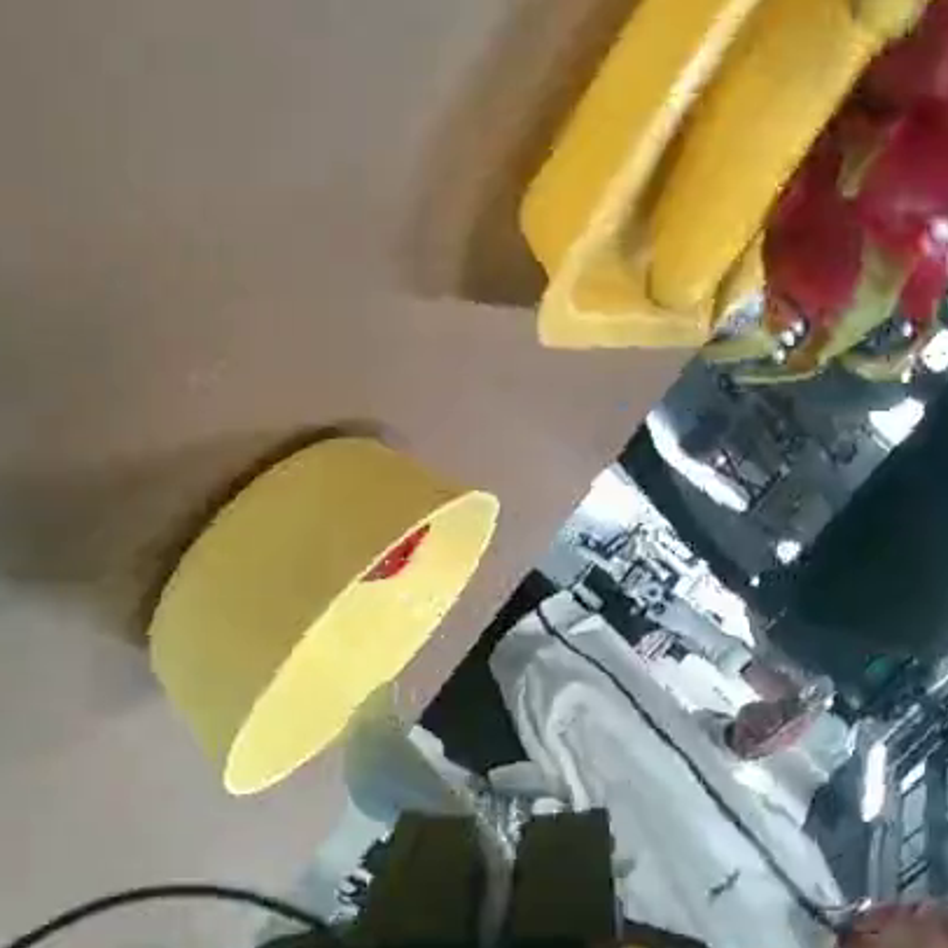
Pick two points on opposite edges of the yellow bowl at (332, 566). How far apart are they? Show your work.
Real size ≈ 9.5 cm
Edge pixels: (185, 716), (430, 472)
Size in pixels = √((430 − 185)² + (716 − 472)²) = 346 px
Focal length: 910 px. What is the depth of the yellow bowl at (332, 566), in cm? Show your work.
Distance = focal length × real size / size in pixels = 910 × 9.5 / 346 = 25.0 cm
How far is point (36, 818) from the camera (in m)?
0.290
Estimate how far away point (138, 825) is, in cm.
37.3
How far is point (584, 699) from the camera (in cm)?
126.9
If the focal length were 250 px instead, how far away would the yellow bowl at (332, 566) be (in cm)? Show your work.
Distance = focal length × real size / size in pixels = 250 × 9.5 / 346 = 6.9 cm
